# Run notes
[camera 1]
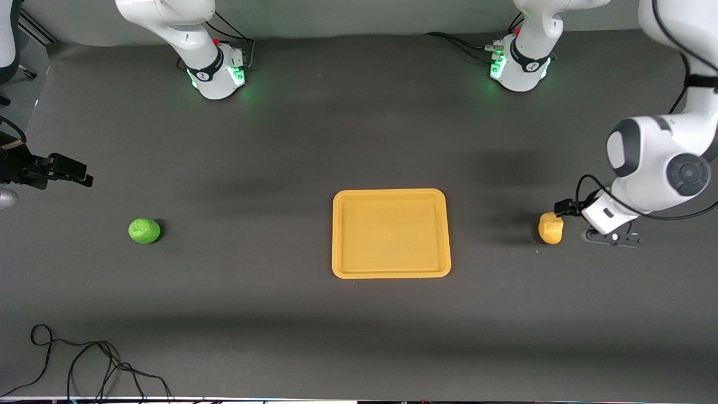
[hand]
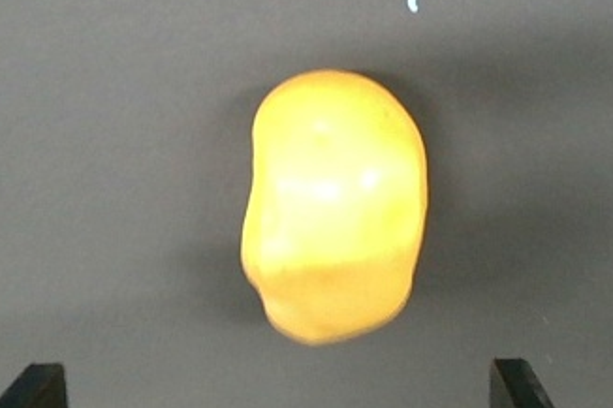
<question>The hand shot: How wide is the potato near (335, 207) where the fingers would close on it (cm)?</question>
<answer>about 5.8 cm</answer>
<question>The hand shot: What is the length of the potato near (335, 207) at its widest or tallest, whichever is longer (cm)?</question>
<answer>about 9.1 cm</answer>
